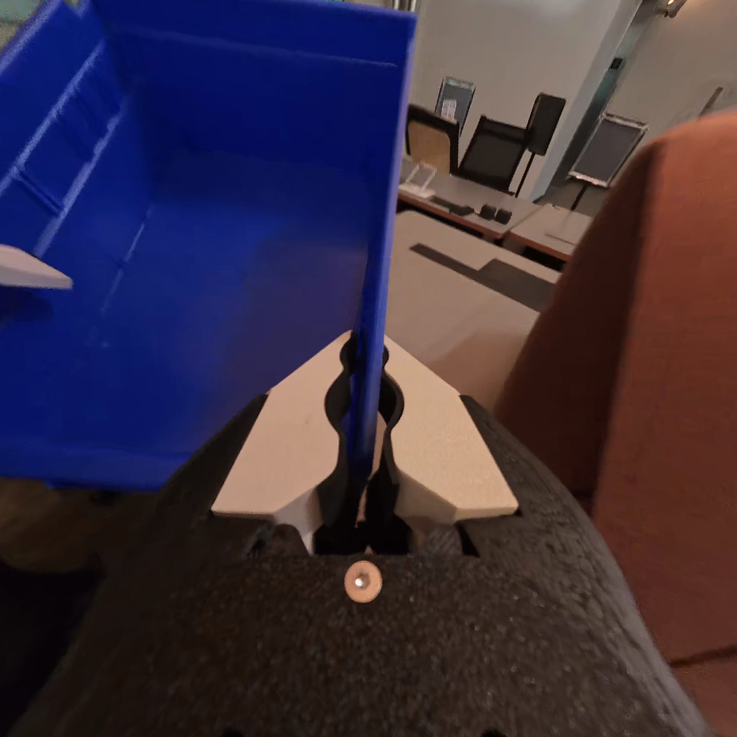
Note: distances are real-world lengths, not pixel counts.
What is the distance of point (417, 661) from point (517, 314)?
1.892ft

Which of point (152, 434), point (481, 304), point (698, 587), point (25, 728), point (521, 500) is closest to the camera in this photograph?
point (25, 728)

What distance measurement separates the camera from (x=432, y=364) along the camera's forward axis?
16.87 inches

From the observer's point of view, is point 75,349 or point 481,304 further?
point 481,304

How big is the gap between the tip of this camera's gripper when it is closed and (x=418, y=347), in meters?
0.307

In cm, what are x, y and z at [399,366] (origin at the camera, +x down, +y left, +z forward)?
(-0.1, -1.1, 10.9)

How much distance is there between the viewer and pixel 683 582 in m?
0.133

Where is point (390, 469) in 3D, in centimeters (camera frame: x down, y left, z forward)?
(2.4, -0.5, 7.3)

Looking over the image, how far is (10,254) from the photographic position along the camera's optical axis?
148mm

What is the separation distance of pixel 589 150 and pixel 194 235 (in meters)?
2.525

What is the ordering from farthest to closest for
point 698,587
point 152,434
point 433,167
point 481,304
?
point 433,167 > point 481,304 > point 152,434 > point 698,587

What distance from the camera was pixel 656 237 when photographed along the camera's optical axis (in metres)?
0.110

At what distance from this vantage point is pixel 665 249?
109 millimetres

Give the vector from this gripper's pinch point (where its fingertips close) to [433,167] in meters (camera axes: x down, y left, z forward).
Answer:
(-1.260, -0.411, 1.810)

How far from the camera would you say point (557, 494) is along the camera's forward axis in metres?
0.067

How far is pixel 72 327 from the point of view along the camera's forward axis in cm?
19.7

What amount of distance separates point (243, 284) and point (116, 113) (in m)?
0.143

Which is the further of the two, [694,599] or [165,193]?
[165,193]

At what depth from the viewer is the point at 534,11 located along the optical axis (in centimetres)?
323.1

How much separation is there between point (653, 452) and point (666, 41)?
24.592ft

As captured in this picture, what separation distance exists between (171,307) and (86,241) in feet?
0.202

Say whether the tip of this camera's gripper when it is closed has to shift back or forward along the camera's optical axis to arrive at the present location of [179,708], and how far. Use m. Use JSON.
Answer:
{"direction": "back", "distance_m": 0.114}

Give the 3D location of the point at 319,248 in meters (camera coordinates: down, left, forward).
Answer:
(-0.096, 0.039, 0.247)

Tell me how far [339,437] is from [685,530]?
0.152m

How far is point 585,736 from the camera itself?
0.119 feet

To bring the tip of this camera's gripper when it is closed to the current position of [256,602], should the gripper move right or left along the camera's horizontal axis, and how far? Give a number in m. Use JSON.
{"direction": "left", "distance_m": 0.016}

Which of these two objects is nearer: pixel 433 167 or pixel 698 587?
pixel 698 587
